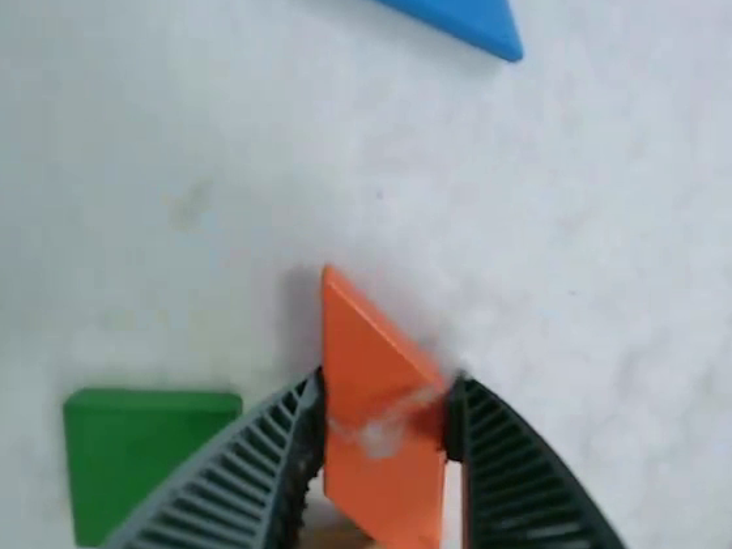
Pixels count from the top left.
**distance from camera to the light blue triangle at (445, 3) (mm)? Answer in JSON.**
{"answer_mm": 97}

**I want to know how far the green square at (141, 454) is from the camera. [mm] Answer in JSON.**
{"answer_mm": 121}

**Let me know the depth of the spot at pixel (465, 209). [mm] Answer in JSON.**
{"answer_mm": 114}

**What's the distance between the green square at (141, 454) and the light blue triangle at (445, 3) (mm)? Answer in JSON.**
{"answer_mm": 103}

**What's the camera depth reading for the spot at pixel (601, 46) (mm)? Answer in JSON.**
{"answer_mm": 106}

